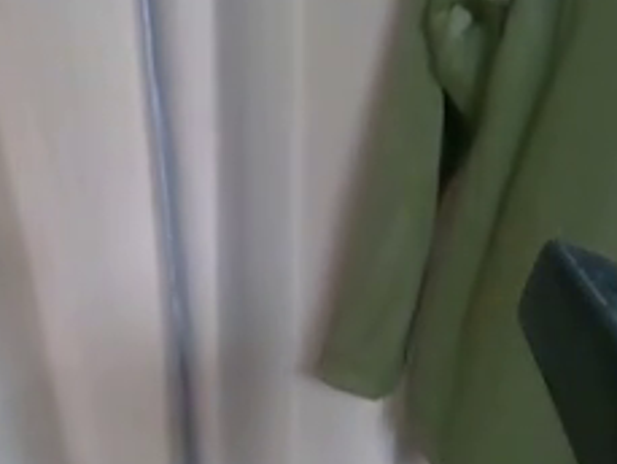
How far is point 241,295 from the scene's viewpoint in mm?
777

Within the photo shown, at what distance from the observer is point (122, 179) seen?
2.200ft

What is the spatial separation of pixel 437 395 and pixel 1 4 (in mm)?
465

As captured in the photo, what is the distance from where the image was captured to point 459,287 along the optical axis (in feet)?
2.281

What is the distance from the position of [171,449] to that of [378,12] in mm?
460

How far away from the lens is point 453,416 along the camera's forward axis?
2.512 feet

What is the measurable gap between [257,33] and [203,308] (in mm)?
236

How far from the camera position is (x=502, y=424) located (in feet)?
2.421

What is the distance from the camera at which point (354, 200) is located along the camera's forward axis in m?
0.770

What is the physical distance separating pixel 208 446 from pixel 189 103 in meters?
0.403

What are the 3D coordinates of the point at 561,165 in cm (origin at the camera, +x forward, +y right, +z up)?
(59.1, 15.1, 3.9)

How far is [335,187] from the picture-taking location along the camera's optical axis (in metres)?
0.769

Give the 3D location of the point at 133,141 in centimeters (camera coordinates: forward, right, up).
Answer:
(64.5, -12.8, 6.6)

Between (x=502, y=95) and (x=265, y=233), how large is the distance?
25.2 cm

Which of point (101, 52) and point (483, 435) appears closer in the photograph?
point (101, 52)

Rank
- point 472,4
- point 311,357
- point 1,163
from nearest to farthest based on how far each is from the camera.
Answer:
point 472,4 < point 1,163 < point 311,357

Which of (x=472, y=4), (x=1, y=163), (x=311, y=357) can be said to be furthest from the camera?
(x=311, y=357)

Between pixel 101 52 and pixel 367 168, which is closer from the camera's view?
pixel 101 52

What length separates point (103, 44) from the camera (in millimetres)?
599

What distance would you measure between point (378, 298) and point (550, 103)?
0.705 feet

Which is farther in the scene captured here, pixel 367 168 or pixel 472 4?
pixel 367 168

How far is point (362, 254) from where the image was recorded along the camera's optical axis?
71.5cm

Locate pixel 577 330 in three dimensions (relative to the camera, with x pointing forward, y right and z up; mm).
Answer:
(161, 45, -17)
